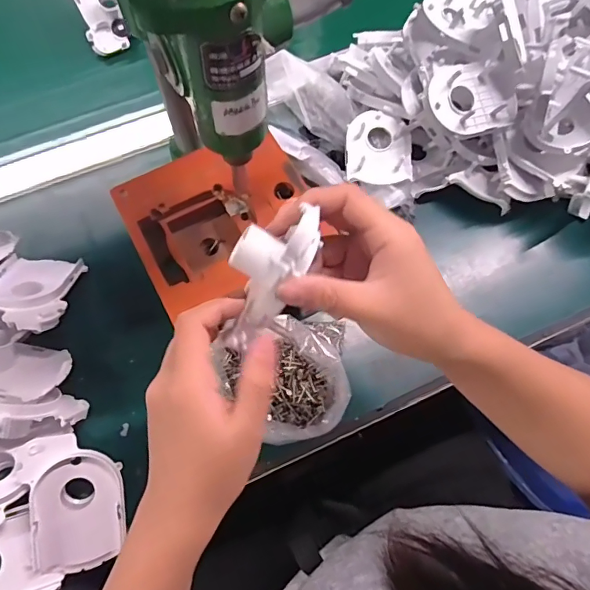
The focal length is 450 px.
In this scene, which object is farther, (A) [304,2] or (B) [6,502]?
(B) [6,502]

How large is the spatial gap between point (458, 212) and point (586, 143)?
0.390 ft

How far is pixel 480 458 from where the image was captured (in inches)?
20.24

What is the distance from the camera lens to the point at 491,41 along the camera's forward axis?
41.9 cm

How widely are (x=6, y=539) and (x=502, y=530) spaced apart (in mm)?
346

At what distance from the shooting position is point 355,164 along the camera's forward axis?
0.446 meters

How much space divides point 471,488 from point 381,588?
255 millimetres

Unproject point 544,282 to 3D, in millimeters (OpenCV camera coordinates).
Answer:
(241, -12, 445)

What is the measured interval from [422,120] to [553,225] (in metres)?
0.176

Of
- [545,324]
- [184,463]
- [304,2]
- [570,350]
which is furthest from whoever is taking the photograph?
[570,350]

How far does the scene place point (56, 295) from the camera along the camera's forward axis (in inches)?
14.85

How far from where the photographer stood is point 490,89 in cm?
41.7

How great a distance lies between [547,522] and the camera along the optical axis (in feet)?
0.909

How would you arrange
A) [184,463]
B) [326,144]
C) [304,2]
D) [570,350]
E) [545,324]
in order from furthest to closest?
[570,350] > [326,144] > [545,324] > [304,2] > [184,463]

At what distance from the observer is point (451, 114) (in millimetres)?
405

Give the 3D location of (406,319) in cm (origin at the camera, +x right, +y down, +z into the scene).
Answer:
(6.1, 1.4, 25.0)

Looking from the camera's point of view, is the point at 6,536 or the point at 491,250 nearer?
the point at 6,536

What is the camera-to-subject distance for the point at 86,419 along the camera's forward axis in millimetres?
380

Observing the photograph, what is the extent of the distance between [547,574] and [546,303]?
266mm

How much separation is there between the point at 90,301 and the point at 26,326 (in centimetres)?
7.7

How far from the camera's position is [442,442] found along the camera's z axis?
1.752 ft

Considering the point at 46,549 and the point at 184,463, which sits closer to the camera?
the point at 184,463

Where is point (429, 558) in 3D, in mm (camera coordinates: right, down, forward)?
(84, 165, 285)
